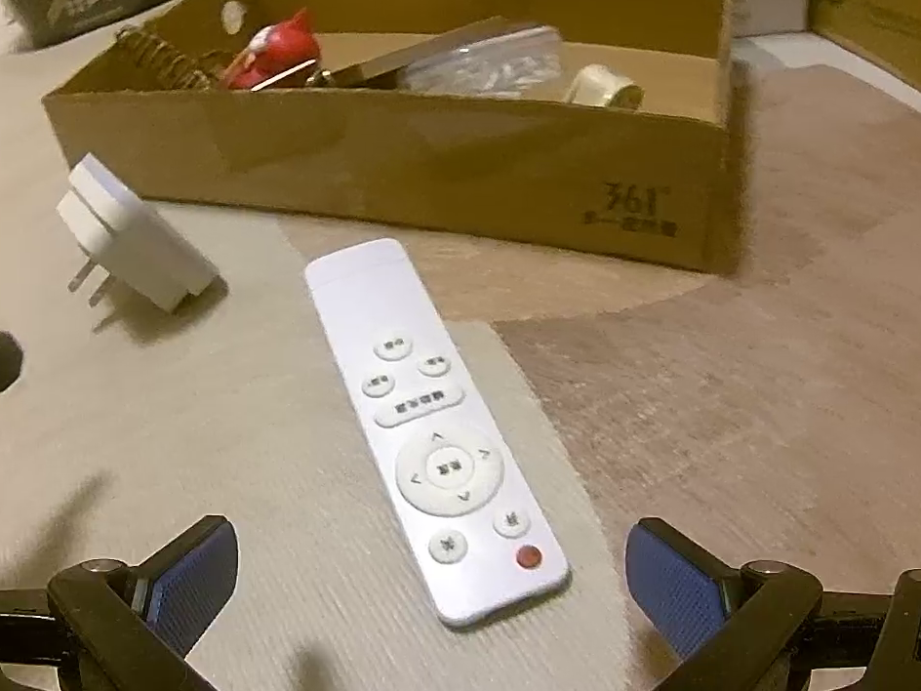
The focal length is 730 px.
**Question:** Can you estimate how wide the white remote actually is?
1) 5.7 centimeters 2) 2.4 centimeters 3) 3.7 centimeters
**Answer:** 3

**Question:** The white remote and the white plug adapter: which of them is farther from the lens?
1) the white remote 2) the white plug adapter
**Answer:** 2

